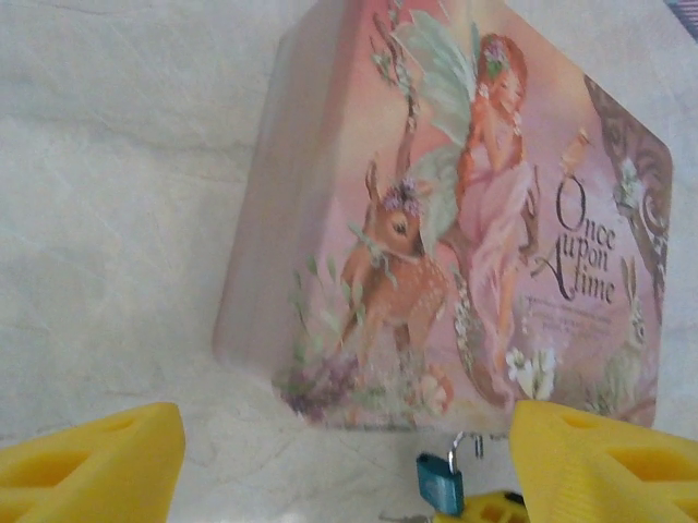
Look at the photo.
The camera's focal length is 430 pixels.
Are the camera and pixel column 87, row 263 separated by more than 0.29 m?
no
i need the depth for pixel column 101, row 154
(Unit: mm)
175 mm
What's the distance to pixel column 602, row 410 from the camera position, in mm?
223 mm
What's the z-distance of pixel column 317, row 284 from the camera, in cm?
13.1 cm
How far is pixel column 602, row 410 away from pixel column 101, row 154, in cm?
27.1 cm
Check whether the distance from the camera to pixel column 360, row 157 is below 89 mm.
no
